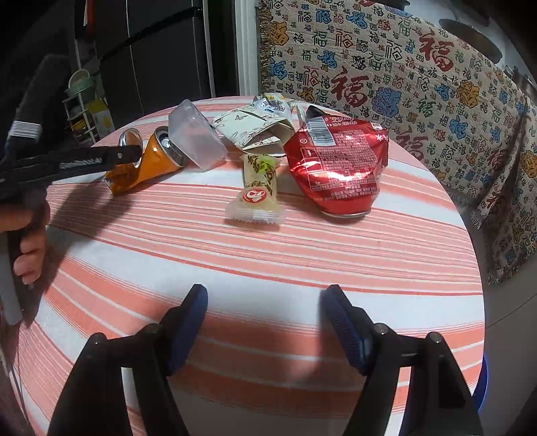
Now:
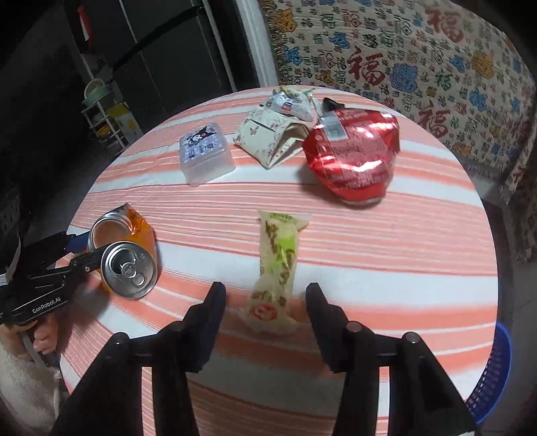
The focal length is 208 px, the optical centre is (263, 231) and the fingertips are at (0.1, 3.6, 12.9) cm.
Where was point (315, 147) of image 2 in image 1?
[300, 151]
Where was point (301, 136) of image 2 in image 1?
[284, 137]
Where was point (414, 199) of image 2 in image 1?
[400, 217]
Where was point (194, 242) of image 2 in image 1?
[151, 249]
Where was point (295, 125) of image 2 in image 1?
[281, 123]
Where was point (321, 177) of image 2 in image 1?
[304, 185]
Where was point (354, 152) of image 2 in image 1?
[342, 160]
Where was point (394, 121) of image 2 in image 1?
[384, 133]
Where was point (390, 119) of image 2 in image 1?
[380, 131]
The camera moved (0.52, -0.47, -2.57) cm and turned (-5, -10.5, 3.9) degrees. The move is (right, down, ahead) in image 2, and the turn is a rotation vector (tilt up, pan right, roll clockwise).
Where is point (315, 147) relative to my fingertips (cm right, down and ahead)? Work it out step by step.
In image 1: (300, 151)
Lens distortion: small
With the camera's turn undone = (300, 151) rotated by (5, 10.5, -3.9) degrees = (337, 121)
Shift in y = 121 - 147 = -26 px
Pixels from centre = 121 - 231 = -110 px
Depth = (focal length · move down - pixels from centre · move ahead) / shift = (208 · (-0.47) - (-110) · (-2.57)) / (-26) = (-97.76 - 282.7) / (-26) = -380.46 / (-26) = 14.6 cm
Right of the camera ≈ 4.0 cm
Down from the camera ≈ -6.5 cm
Offset = (right, down, depth) - fingertips = (4.0, -6.5, 14.6) - (0.1, 3.6, 12.9) = (3.9, -10.1, 1.7) cm
Would closing now pinch that exact spot? no
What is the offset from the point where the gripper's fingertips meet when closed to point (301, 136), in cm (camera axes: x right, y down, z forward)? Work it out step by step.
In image 1: (284, 137)
Lens distortion: too large to triangulate
Depth by eye ≈ 20.9 cm
Right of the camera ≈ 4.1 cm
Down from the camera ≈ -10.5 cm
Offset = (right, down, depth) - fingertips = (4.1, -10.5, 20.9) - (0.1, 3.6, 12.9) = (4.0, -14.1, 8.0) cm
Would closing now pinch that exact spot? no
